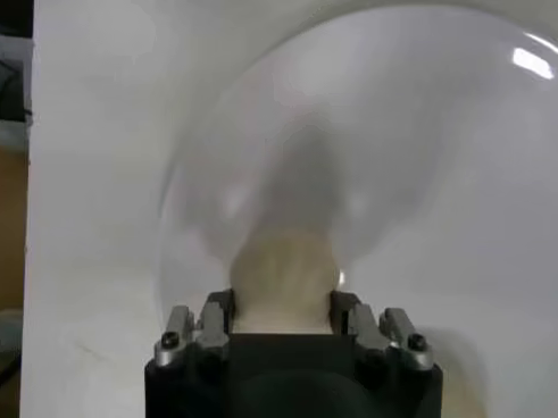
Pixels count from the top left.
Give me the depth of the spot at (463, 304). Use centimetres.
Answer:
25.4 cm
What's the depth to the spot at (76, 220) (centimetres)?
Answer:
25.0 cm
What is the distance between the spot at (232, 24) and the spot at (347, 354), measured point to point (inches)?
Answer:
8.3 in
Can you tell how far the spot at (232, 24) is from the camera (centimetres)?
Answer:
24.3 cm
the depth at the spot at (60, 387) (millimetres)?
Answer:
256 mm
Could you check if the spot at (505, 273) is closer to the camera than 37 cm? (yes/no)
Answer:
yes
